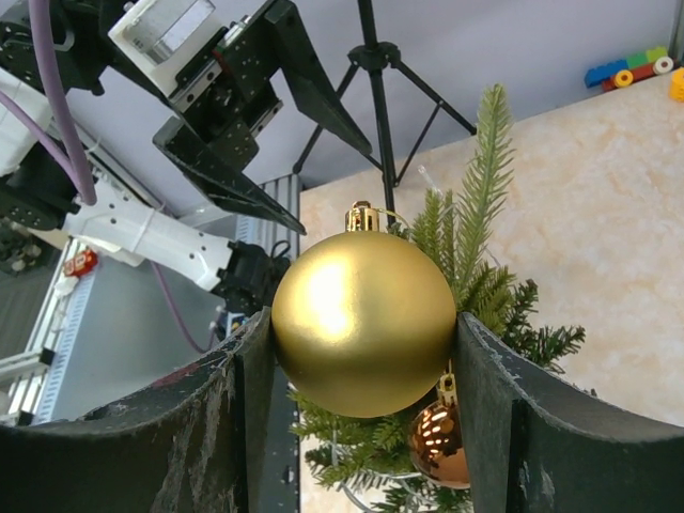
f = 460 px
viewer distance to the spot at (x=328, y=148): 33.9 inches
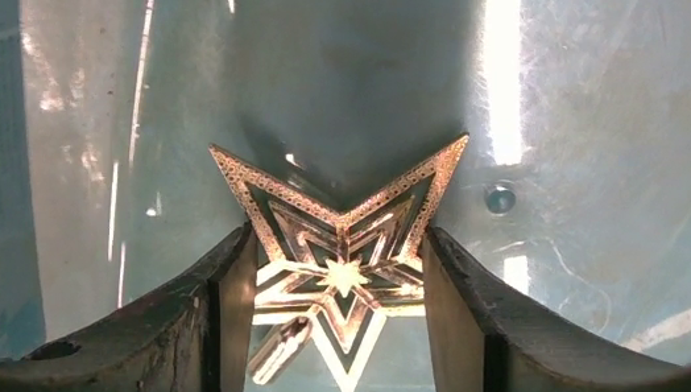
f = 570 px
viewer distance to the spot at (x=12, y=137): 4.3 inches
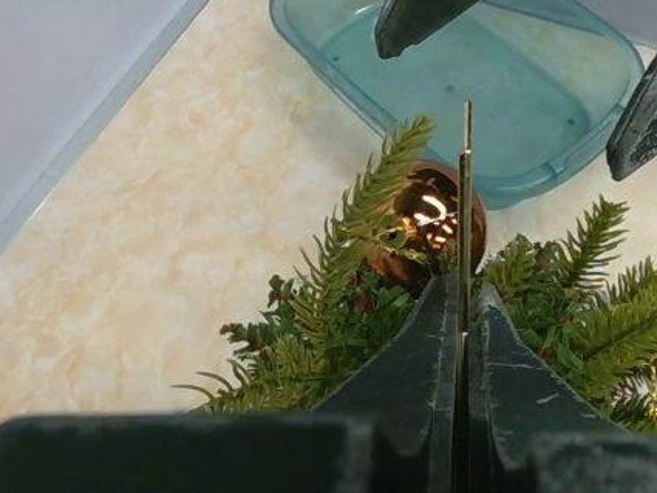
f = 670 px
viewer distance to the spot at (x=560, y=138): 26.0 inches
